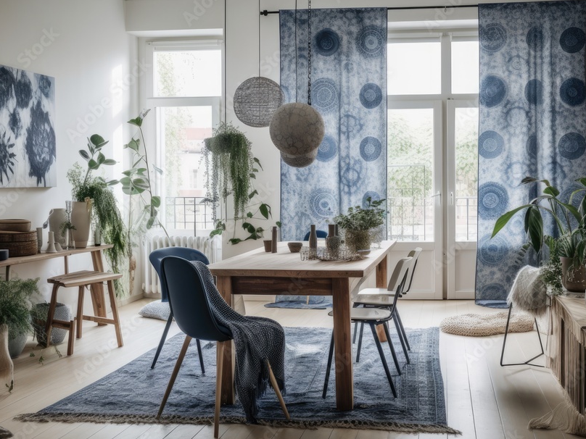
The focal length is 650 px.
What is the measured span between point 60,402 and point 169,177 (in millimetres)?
3701

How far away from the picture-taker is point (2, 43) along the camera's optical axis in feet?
15.7

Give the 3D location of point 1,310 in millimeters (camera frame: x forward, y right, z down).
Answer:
(3970, -1777, 556)

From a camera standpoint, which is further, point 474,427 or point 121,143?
point 121,143

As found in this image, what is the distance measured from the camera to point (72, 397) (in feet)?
12.0

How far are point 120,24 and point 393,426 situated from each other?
201 inches

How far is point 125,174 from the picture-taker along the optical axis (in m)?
6.40

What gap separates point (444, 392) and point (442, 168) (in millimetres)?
3287

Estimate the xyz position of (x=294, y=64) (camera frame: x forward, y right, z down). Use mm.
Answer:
(6446, 11, -1538)

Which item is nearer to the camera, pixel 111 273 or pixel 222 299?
pixel 222 299

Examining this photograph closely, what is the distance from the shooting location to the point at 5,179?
4781 millimetres

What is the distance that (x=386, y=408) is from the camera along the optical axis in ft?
11.0

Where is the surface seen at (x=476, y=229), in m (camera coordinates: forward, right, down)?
(6.48, 1.84, 0.10)

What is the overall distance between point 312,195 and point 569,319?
3.35m

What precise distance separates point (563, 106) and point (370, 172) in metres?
1.91

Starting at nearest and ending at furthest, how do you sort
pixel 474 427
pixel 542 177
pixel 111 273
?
pixel 474 427
pixel 111 273
pixel 542 177

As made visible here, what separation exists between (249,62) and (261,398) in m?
3.95

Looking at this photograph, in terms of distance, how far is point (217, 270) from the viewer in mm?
3466

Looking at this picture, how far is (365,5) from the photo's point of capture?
6410 mm

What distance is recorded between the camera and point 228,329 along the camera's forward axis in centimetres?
316

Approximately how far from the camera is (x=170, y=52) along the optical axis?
22.9ft

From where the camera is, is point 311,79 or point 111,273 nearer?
point 111,273

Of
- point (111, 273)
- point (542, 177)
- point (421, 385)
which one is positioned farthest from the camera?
point (542, 177)
